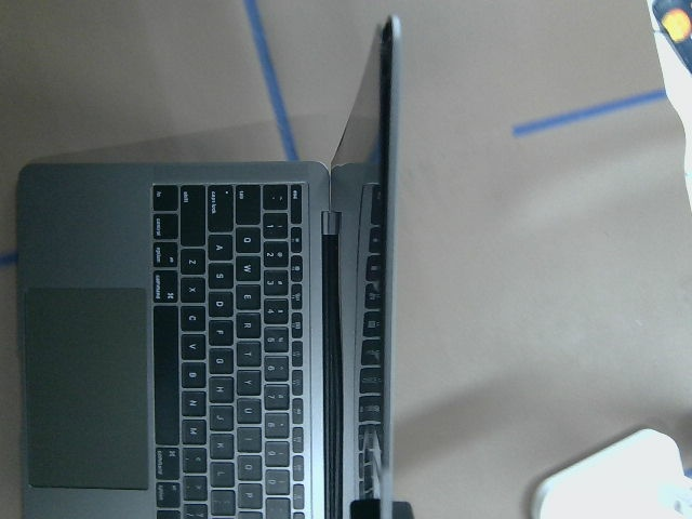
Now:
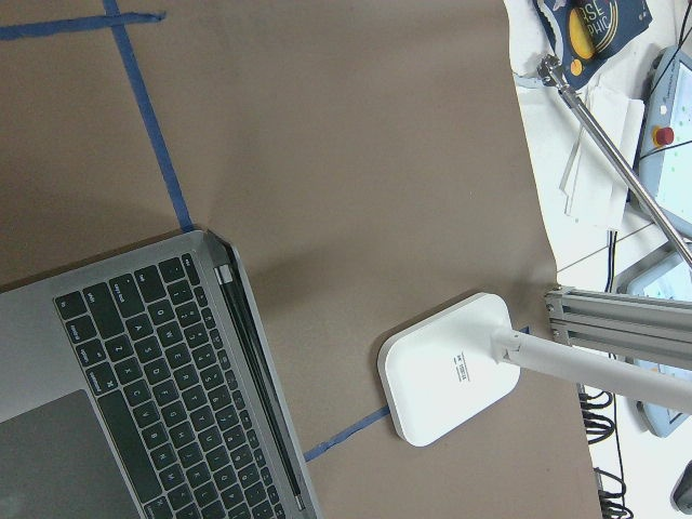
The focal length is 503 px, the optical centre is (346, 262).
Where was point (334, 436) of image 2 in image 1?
out of view
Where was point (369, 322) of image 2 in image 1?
[524, 463]
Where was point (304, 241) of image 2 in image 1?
[461, 381]
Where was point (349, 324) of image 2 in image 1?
[504, 466]
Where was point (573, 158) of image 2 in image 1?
out of view
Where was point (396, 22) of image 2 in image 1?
[562, 147]
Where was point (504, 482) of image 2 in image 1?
out of view
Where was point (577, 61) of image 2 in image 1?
out of view
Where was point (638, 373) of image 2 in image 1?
out of view
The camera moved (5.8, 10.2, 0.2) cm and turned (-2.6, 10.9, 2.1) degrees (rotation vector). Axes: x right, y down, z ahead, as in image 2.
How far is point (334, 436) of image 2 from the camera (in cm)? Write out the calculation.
Match in image 1: out of view, so can't triangulate
Depth by eye ≈ 48.7 cm
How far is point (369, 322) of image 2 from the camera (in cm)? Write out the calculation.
Match in image 1: (524, 463)
Lens distortion: small
With the camera's turn undone = (524, 463) rotated by (2.6, -10.9, -2.1) degrees = (426, 424)
Parallax in y = 424 - 322 = 102 px
Pixels from centre = 424 - 262 = 162 px
Depth = (focal length * move down - pixels from centre * move ahead) / parallax = (503 * 10.2 - 162 * 0.2) / 102 = (5130.6 - 32.4) / 102 = 5098.2 / 102 = 50.0 cm
